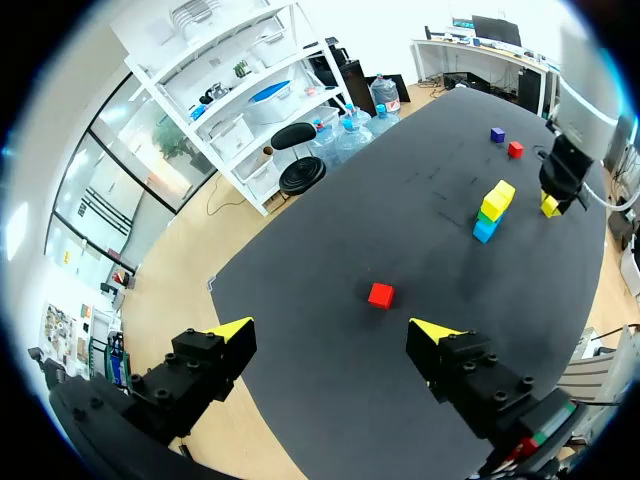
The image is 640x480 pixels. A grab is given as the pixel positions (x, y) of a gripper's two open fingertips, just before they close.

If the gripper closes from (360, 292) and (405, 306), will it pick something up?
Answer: Yes

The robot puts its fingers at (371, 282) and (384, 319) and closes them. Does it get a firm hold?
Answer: Yes

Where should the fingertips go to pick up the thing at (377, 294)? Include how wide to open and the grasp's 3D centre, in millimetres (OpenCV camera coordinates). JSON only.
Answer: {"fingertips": [[367, 294], [398, 302]], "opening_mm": 53, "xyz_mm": [83, 85, 318]}

